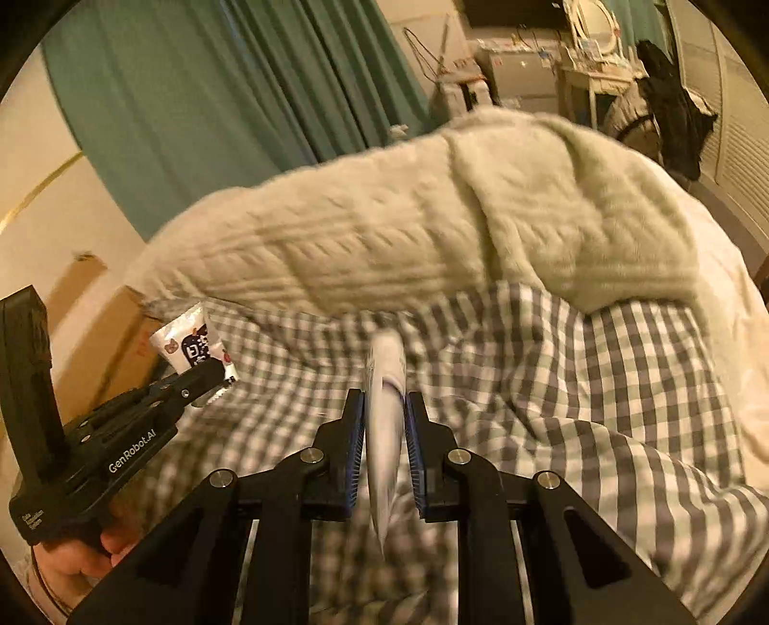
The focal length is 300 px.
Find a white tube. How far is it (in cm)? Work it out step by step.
Pixel: (385, 414)
Edges: (366, 440), (403, 440)
Size in the image = 403 - 366 = 37 px
Real size ≈ 1.3 cm
Distance from the camera = focal length * real size / size in the image = 300 * 1.3 / 37 = 10.5 cm
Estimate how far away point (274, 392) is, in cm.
28.1
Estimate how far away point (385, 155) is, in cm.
28.1
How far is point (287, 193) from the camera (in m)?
0.291
